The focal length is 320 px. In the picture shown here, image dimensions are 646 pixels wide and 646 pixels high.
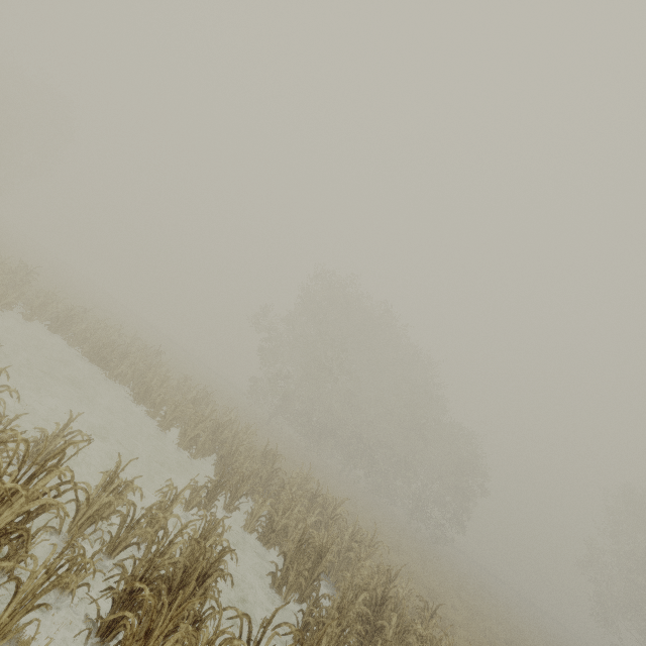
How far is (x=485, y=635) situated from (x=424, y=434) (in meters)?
15.8

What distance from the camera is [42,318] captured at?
15.9 meters

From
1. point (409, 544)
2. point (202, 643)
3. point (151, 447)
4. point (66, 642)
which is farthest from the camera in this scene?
point (409, 544)

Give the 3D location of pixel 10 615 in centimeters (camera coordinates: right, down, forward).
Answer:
(-311, 291, 321)

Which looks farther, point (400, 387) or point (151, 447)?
point (400, 387)

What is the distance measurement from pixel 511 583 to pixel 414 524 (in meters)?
32.9

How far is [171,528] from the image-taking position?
8.42 meters

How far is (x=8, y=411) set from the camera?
8.55 m

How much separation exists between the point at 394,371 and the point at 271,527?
26.8m

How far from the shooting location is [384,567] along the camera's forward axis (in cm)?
891

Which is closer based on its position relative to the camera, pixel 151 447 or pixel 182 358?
pixel 151 447

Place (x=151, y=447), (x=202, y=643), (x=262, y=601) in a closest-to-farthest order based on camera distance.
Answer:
(x=202, y=643)
(x=262, y=601)
(x=151, y=447)

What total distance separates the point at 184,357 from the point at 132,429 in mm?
28413

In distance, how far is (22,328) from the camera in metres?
14.5

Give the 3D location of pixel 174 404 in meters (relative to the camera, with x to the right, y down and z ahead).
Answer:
(-6.18, 3.37, 13.41)

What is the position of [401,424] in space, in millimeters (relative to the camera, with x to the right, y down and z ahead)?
(7788, 10099, 32156)

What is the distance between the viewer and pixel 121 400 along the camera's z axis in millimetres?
14570

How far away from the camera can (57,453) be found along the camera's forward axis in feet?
11.4

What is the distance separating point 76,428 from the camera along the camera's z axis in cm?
1003

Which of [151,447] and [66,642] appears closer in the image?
[66,642]

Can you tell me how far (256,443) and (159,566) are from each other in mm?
17872

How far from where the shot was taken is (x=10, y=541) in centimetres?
374
